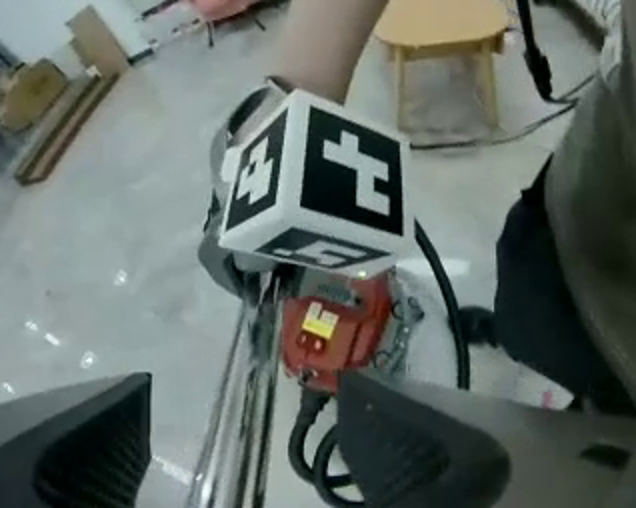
- Relative to the camera, is the spot at (x=63, y=159) farther off than the spot at (x=431, y=61)? Answer in JSON.
- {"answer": true}
- depth from camera for the spot at (x=41, y=63)
Report lengths in feet. Answer in JSON.
- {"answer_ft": 8.4}
- What's the camera depth reading for the spot at (x=217, y=289)? Report lengths in feet. Answer in JSON.
- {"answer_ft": 3.9}
- What's the distance from my viewpoint to the spot at (x=5, y=251)? Report lengths in feet. Answer in JSON.
- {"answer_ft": 6.2}
- What's the camera depth reading for the spot at (x=421, y=31)? Report lengths in feet. Answer in JSON.
- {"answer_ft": 2.9}
- Looking at this photo, what's the depth of the spot at (x=181, y=393)? Report lengths in feet. Answer in JSON.
- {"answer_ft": 3.3}
- The spot at (x=217, y=289) to the spot at (x=63, y=159), how far? Report lengths in feet. Answer in JSON.
- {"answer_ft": 8.9}
- If I drew a straight line from the spot at (x=5, y=251) to the spot at (x=421, y=31), how long would it be? Report lengths in feet. Answer in JSON.
- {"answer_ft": 11.7}
